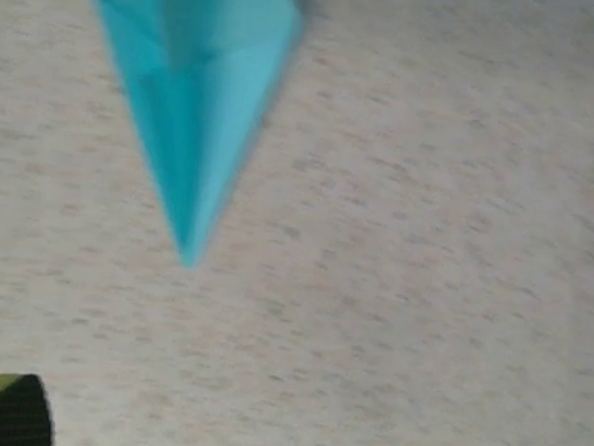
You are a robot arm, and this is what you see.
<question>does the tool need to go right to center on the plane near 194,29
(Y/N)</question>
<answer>N</answer>
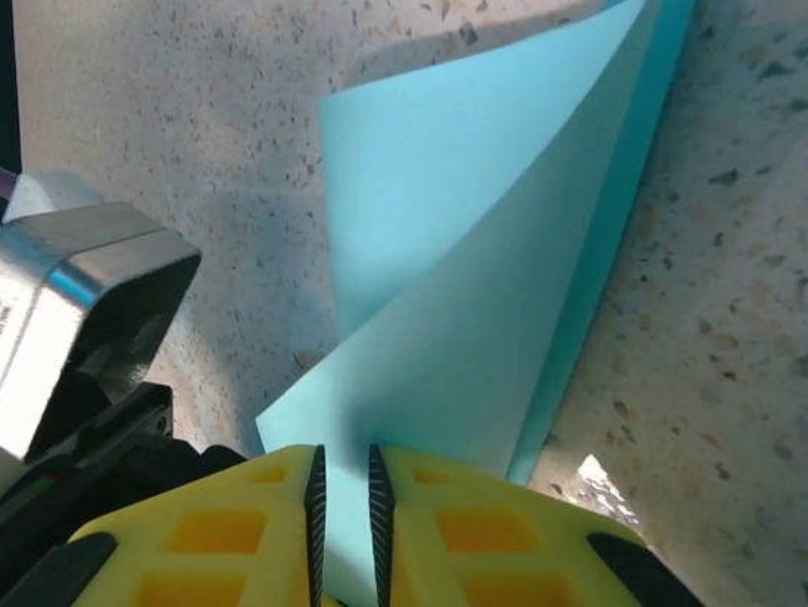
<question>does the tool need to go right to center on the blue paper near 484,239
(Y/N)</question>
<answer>Y</answer>
